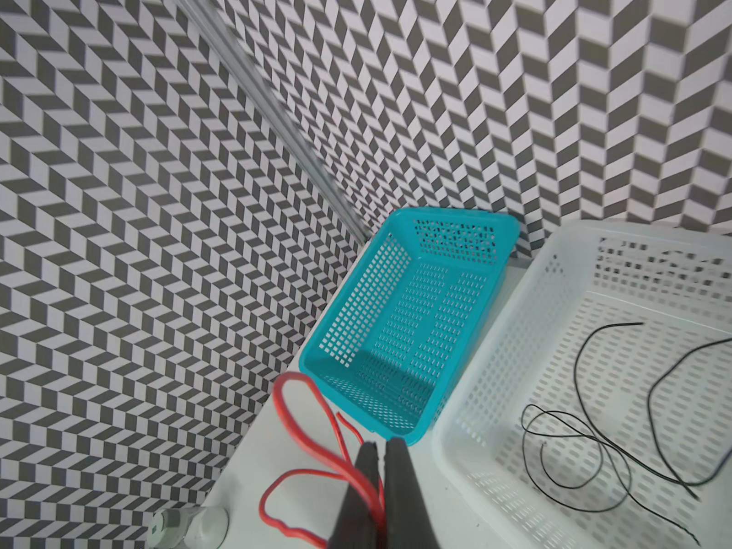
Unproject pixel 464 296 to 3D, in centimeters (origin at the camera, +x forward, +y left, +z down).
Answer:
(55.3, -17.8, 3.9)

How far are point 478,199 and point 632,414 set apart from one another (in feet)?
1.055

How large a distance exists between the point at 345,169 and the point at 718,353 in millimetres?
599

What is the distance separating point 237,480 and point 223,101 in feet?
2.154

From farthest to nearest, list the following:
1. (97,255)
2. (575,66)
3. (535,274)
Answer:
(97,255), (535,274), (575,66)

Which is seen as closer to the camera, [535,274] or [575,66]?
[575,66]

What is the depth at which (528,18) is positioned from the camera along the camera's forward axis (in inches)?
11.05

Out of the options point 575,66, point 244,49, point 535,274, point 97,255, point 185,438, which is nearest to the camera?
point 575,66

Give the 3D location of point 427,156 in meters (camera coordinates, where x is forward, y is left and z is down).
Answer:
(0.484, -0.098, -0.172)

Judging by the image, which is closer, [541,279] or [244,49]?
[541,279]

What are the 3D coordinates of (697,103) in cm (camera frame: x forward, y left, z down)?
(25.9, -27.4, -13.3)

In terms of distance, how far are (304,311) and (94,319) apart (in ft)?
1.304

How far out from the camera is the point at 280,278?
27.43 inches

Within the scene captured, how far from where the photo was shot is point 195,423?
0.624 meters

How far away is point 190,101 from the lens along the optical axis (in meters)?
0.509

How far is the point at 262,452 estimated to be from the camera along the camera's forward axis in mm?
578

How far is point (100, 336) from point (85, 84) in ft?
1.139

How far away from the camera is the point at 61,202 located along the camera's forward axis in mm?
427

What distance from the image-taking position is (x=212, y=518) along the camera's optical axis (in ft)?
1.724

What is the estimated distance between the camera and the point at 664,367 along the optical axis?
352 mm

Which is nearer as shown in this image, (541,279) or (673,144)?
(673,144)

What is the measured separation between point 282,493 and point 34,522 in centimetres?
39.3

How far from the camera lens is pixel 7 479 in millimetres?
445
